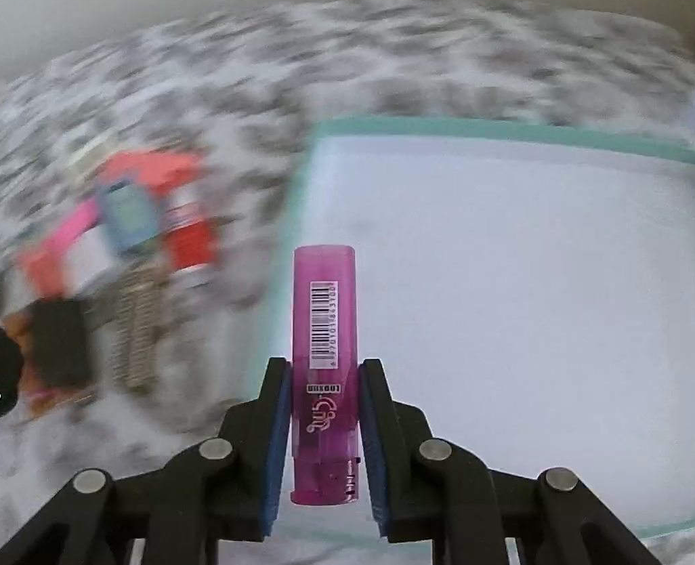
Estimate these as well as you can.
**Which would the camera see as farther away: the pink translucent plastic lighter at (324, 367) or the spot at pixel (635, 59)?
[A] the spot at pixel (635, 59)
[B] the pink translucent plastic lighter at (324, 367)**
[A]

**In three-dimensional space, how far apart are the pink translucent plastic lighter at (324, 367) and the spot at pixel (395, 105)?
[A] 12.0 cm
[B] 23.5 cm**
[B]

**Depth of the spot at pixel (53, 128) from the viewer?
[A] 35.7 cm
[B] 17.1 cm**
[A]

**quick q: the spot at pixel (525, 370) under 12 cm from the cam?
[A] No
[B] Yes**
[A]

